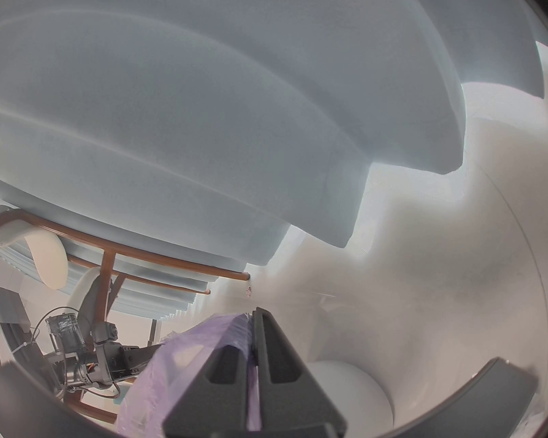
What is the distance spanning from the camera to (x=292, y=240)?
1.343ft

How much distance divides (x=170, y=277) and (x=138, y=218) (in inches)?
17.20

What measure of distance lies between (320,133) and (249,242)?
0.835ft

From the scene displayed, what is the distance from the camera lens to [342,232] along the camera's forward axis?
0.280 m

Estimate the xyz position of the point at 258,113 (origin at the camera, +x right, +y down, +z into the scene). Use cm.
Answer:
(-1.4, -11.1, 17.1)

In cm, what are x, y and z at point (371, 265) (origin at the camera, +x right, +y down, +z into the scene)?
(14.6, 6.8, 24.1)

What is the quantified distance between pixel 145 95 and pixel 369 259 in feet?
1.108

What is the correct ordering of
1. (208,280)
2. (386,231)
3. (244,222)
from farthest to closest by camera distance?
(208,280) → (244,222) → (386,231)

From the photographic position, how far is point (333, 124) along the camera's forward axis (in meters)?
0.209

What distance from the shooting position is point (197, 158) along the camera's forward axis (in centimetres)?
15.6

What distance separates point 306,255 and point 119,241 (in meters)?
0.431

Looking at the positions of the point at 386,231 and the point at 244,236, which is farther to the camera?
the point at 244,236

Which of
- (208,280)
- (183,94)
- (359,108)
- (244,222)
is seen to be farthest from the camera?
(208,280)

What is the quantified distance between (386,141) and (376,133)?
0.017 metres

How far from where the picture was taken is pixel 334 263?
295 mm

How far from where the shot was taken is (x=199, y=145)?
6.03 inches

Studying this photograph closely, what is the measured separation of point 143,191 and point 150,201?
2.1 cm

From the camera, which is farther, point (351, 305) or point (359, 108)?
point (351, 305)

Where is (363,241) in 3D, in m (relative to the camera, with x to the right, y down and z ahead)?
(0.143, 0.034, 0.267)

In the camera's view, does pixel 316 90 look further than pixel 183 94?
Yes

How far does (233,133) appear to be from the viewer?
16.6cm

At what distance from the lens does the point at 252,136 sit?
17.6 cm

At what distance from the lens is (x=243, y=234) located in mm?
359
